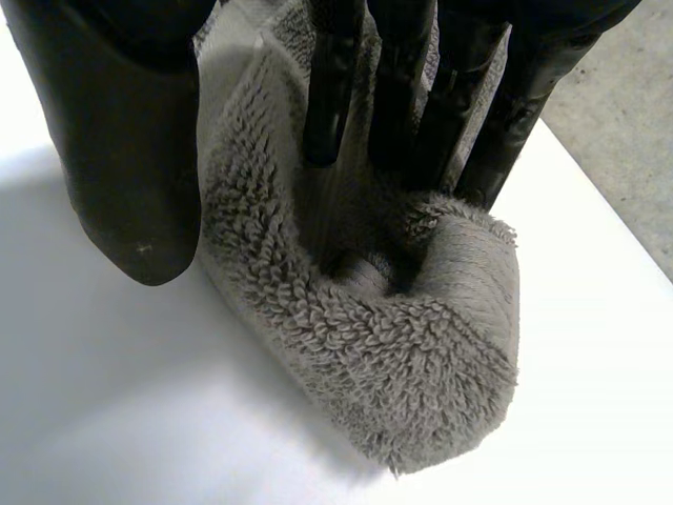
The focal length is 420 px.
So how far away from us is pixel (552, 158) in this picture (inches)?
about 22.5in
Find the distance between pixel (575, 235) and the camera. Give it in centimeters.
about 48.6cm
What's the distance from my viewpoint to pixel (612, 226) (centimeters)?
about 57.8cm
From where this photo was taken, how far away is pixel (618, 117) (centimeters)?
about 58.1cm
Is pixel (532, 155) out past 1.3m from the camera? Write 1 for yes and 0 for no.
0
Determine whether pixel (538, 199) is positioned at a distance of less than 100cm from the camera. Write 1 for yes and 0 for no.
1
